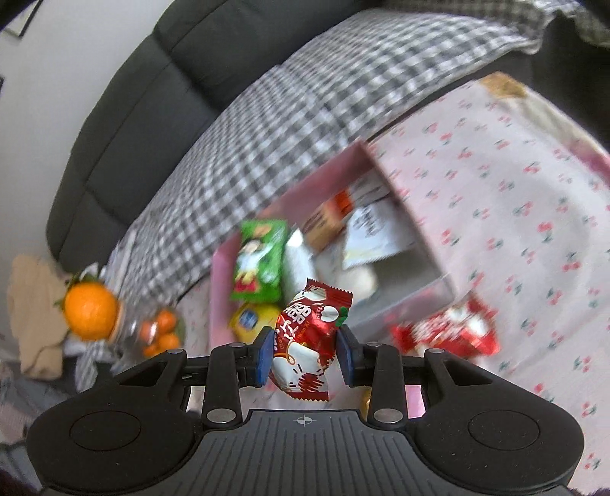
Of the spot at (422, 331) and the spot at (377, 126), the one farther from the camera is the spot at (377, 126).
Measured from the camera, the spot at (216, 128) is 65.4 centimetres away.
The extra depth of the spot at (256, 49) over the spot at (270, 187) is 21.1 centimetres.
